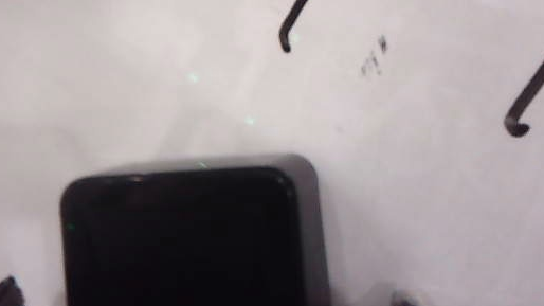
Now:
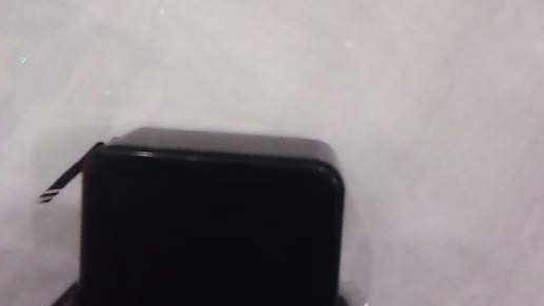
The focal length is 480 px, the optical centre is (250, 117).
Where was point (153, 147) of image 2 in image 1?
moved
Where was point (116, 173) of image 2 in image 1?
moved
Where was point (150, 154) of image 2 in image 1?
moved
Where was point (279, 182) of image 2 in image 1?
moved
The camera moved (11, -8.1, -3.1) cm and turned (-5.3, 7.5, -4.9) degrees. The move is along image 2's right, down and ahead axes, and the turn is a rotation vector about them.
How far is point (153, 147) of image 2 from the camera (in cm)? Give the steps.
Same point in image 1: it moved, so can't triangulate
Depth by eye ≈ 9.5 cm
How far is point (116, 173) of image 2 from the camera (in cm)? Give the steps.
Same point in image 1: it moved, so can't triangulate
Depth by eye ≈ 9.3 cm
